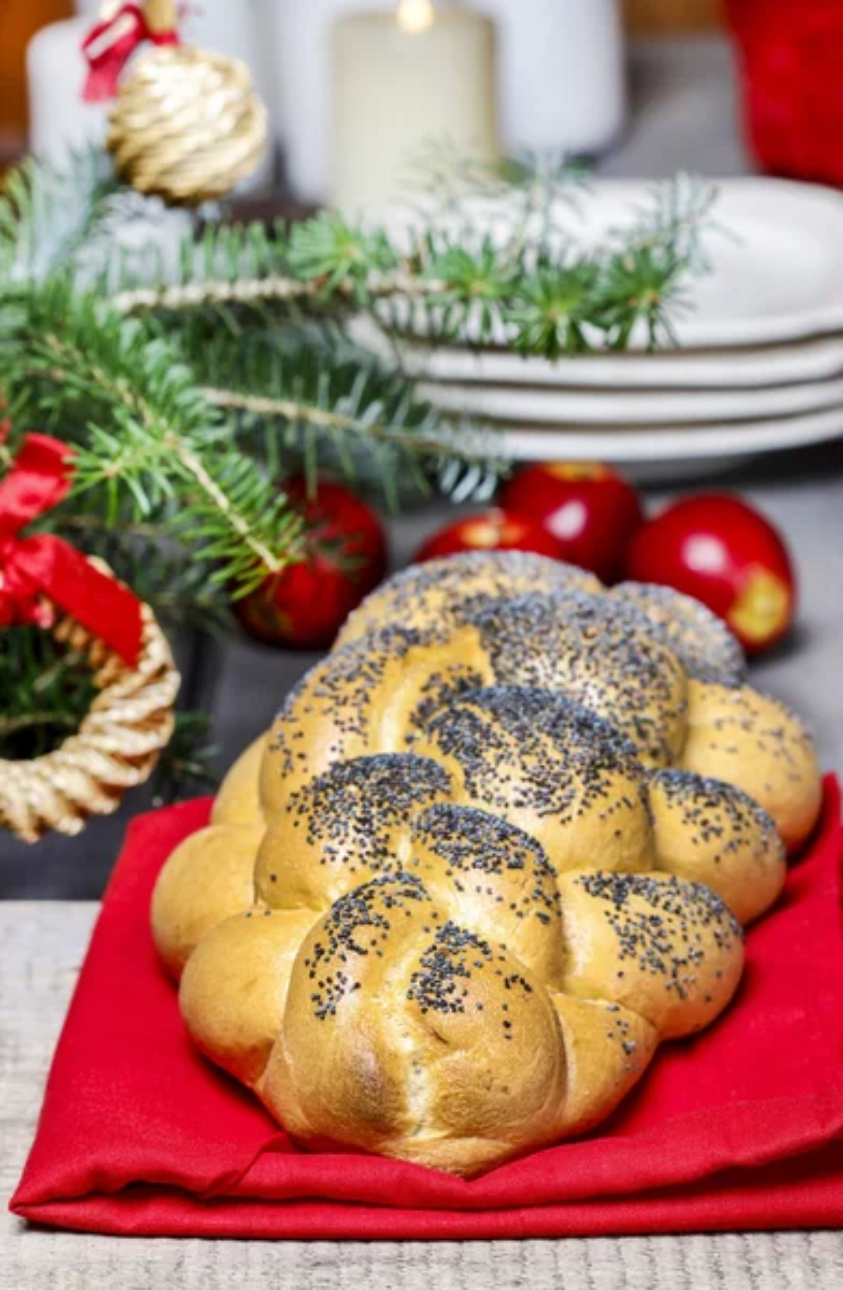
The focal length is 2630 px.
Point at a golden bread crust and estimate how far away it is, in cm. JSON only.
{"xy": [482, 863], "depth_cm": 79.7}
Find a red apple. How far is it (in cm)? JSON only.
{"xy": [721, 564], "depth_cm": 111.5}
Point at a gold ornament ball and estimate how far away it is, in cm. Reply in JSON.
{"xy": [186, 125], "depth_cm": 98.1}
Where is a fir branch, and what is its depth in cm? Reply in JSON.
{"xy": [452, 276], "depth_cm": 97.6}
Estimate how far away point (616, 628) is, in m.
0.889
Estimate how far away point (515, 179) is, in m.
1.058
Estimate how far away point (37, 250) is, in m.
1.023
